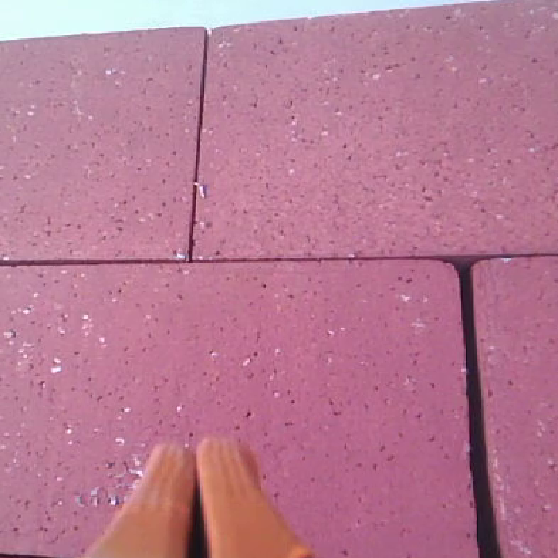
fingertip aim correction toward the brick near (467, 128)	4.4 in right, then 1.6 in up
